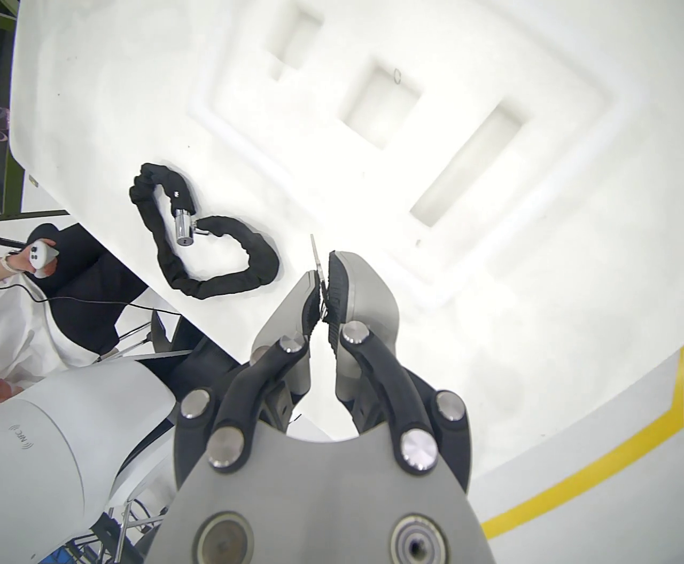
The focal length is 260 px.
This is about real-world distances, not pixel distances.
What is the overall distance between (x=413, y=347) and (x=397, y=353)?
0.02m

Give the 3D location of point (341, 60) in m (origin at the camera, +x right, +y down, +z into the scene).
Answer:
(0.008, -0.169, 0.197)

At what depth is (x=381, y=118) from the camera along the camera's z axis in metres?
0.20

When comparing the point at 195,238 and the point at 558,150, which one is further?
the point at 195,238

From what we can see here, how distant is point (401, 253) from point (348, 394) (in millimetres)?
152

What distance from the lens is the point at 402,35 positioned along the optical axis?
0.18 m

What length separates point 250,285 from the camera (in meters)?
0.31

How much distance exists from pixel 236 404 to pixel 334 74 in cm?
23.9

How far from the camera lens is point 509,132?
17.2cm

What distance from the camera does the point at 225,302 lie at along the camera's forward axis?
0.36 meters

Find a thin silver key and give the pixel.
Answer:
(315,253)

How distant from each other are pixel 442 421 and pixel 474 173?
18.4 cm

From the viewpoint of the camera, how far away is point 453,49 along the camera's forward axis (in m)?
0.17

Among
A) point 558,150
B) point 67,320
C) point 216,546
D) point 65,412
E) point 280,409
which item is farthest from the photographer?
point 67,320

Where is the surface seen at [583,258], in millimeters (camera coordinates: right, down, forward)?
(212, -11, 199)

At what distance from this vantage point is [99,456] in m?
0.33

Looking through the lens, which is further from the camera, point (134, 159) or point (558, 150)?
point (134, 159)

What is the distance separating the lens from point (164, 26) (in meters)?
0.27
